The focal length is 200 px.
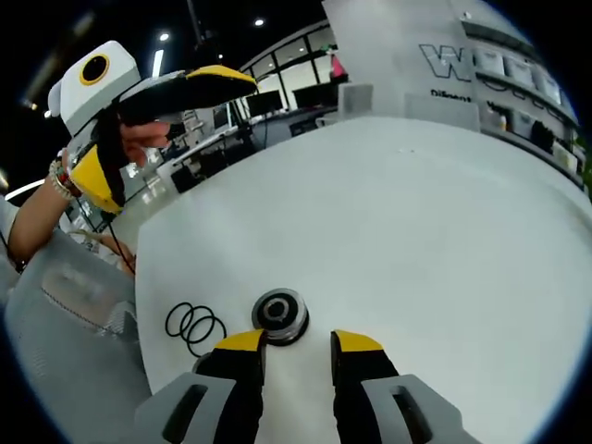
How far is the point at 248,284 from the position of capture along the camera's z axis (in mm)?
184

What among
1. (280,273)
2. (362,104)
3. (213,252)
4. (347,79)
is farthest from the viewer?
(347,79)

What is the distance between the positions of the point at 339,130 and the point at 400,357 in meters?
0.732

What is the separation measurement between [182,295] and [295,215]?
0.573 feet

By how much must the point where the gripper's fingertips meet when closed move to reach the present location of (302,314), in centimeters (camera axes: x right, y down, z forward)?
(-0.1, -0.8, 0.1)

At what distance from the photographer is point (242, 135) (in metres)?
0.721

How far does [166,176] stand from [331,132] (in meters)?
3.685

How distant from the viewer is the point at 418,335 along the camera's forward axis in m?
0.106

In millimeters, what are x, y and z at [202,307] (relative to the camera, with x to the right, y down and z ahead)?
(-98, 72, 172)

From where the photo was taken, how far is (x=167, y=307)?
0.180 meters

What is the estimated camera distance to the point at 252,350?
0.258 feet

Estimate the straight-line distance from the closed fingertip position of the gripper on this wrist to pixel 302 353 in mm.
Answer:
22

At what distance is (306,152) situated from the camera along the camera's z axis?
0.488 metres

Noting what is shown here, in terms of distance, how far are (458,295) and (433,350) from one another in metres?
0.053

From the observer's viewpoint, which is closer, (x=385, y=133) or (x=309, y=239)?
(x=309, y=239)

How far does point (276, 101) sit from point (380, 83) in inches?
58.15

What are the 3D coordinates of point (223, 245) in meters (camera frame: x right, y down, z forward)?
(-0.100, 0.013, 0.246)

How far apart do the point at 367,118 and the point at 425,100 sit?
0.378 meters

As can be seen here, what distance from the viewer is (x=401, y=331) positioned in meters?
0.113

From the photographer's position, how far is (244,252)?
223 mm

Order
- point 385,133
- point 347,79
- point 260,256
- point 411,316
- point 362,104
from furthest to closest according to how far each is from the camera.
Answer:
point 347,79, point 362,104, point 385,133, point 260,256, point 411,316

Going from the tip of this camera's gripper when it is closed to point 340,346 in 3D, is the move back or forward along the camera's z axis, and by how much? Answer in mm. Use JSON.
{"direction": "back", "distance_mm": 43}

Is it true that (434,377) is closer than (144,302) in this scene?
Yes

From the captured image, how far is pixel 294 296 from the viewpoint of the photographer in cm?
13.8

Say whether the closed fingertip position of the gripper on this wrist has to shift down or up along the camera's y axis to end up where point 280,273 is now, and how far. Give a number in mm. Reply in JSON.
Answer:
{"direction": "up", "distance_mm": 26}

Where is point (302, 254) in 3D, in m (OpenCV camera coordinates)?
(0.004, 0.019, 0.198)

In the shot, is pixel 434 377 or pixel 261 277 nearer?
pixel 434 377
